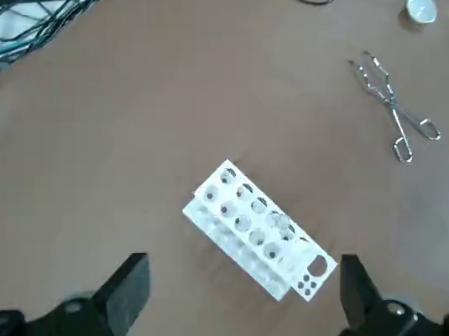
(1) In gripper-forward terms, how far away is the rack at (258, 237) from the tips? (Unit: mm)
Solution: Around 293 mm
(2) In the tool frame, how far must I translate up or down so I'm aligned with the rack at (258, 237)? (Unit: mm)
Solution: 106 mm down
